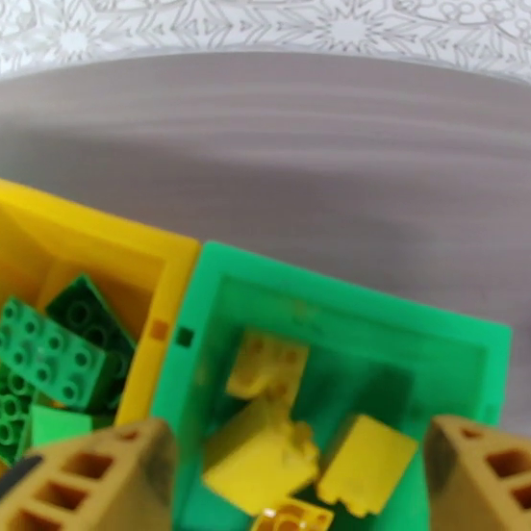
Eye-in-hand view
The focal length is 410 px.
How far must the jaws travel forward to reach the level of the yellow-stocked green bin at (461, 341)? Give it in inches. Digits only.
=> 1.8
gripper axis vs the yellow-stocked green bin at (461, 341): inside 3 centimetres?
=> No.
